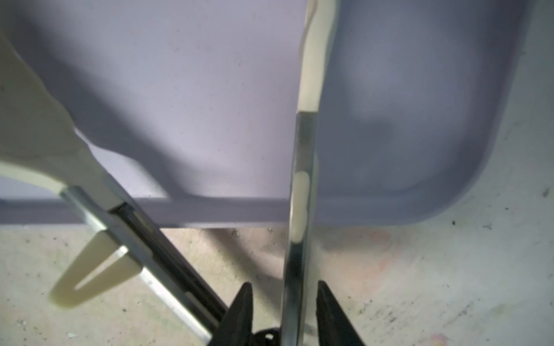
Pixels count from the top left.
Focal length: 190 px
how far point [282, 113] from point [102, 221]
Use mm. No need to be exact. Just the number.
81
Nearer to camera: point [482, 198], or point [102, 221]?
point [102, 221]
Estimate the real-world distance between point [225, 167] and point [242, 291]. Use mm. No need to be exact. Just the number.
54
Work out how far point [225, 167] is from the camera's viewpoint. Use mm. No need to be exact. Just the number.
95
